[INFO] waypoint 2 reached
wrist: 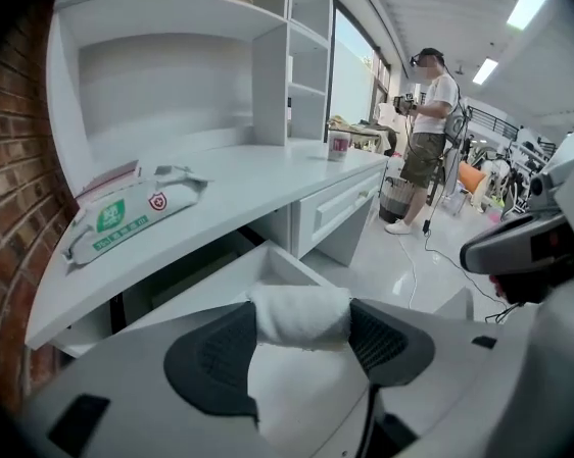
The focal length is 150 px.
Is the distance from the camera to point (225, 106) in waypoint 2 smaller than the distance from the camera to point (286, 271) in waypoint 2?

no

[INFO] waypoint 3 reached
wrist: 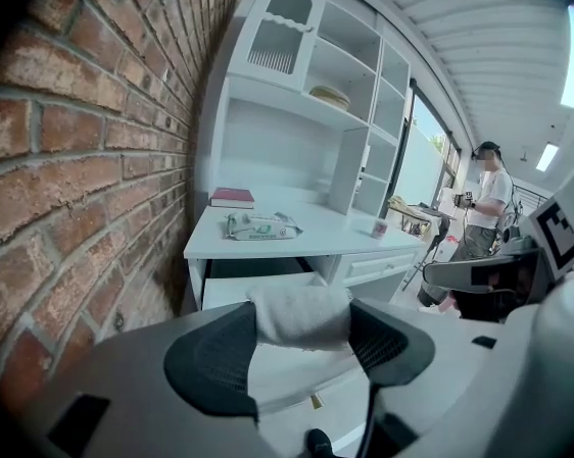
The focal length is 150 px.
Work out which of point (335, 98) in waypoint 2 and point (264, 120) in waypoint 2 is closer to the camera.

point (264, 120) in waypoint 2

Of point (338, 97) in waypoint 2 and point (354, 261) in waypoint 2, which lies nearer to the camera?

point (354, 261) in waypoint 2

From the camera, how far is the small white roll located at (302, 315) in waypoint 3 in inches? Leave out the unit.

3.1

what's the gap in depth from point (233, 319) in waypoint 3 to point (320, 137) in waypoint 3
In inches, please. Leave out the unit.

33.3

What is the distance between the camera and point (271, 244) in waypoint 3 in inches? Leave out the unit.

14.5

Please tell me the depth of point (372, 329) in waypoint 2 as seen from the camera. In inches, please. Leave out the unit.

2.3

